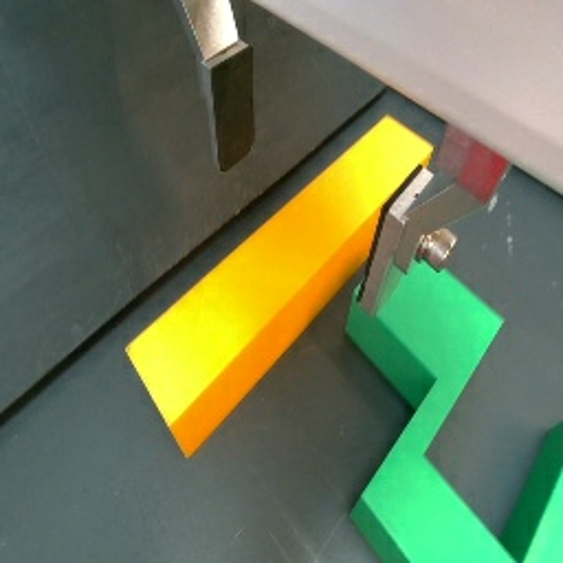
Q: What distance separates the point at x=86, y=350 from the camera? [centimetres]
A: 19.5 centimetres
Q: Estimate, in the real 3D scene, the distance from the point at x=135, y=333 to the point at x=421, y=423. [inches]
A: 6.1 inches
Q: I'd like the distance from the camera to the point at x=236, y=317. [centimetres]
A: 16.2 centimetres
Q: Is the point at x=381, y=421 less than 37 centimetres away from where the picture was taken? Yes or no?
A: yes
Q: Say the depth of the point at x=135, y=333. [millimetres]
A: 200 millimetres
